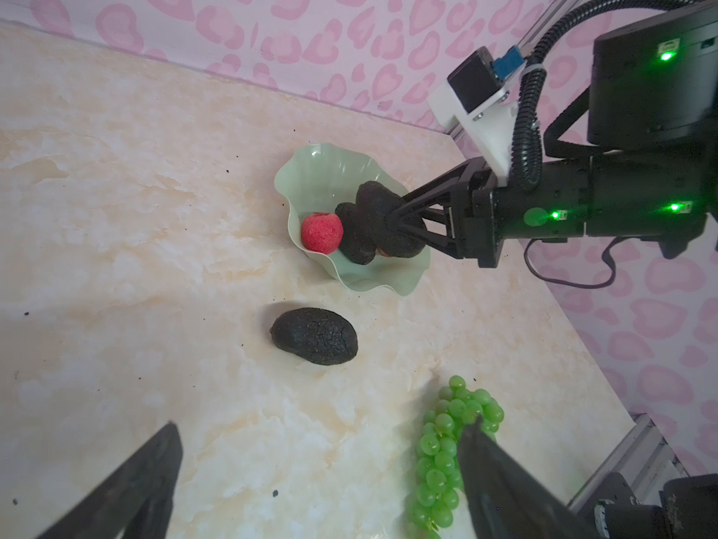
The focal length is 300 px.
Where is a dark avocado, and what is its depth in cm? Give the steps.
Pixel: (312, 332)
Edges: (278, 318), (356, 351)
Size in pixels = √((356 - 278)² + (351 - 318)²) = 85 px
True size ≈ 8.6 cm
Distance = focal length × true size / size in pixels = 300 × 8.6 / 85 = 30.4 cm
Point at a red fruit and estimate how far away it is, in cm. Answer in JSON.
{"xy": [321, 225], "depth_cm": 36.5}
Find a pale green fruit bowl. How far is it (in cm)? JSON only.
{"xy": [317, 180], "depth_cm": 43.5}
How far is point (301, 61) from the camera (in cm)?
56.6
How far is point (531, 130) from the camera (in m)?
0.205
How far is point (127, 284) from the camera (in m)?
0.285
